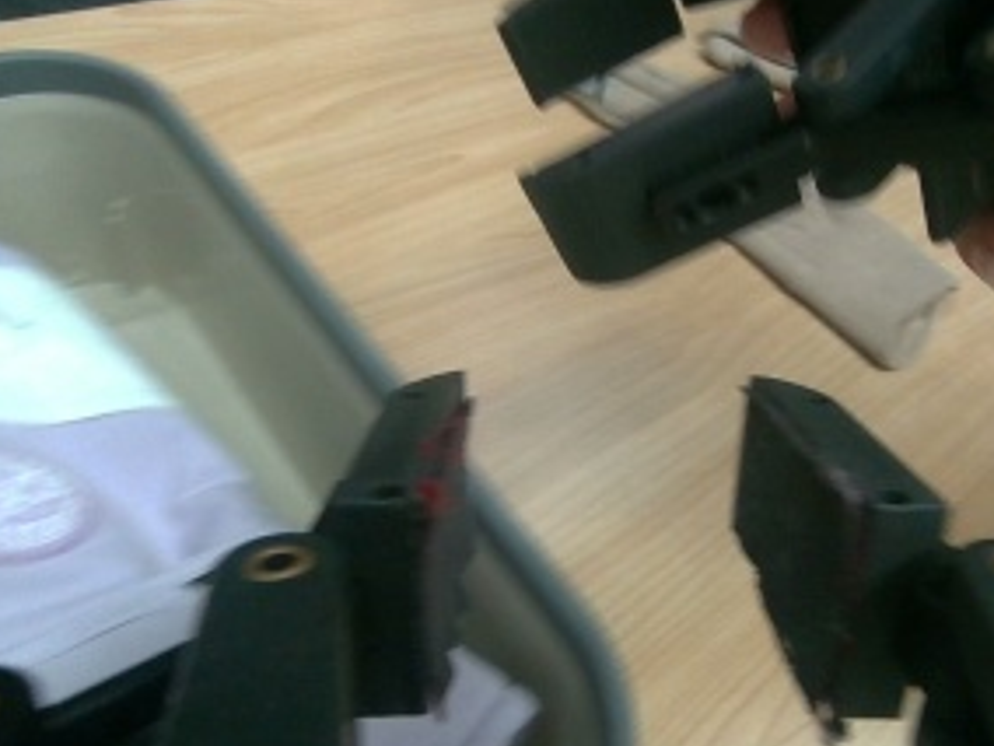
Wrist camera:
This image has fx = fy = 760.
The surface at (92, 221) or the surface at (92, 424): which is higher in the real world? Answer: The surface at (92, 424).
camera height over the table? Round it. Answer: 23cm.
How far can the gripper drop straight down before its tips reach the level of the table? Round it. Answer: 14cm.
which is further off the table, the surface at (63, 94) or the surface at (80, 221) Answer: The surface at (63, 94).
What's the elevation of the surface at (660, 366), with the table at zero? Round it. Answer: 0cm.
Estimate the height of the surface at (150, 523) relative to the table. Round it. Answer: 6cm.
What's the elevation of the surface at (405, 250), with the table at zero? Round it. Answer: 0cm.
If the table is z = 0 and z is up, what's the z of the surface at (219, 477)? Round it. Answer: 6cm.
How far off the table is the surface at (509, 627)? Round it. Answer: 7cm.
